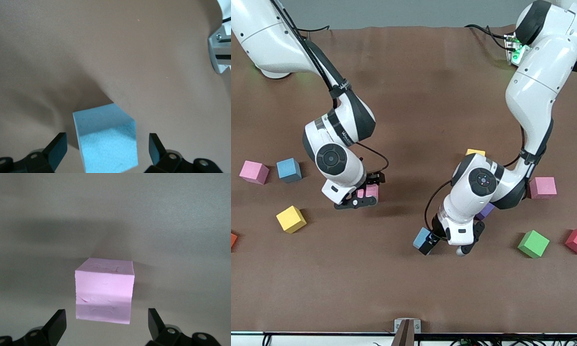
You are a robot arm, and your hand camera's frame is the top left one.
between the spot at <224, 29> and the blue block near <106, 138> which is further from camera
spot at <224, 29>
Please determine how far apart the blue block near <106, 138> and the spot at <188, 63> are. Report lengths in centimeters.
19.2
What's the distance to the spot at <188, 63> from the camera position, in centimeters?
23.9
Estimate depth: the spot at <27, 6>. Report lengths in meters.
0.139
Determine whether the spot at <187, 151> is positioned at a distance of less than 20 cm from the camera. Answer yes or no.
No
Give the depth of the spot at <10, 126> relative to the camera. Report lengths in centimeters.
15.5
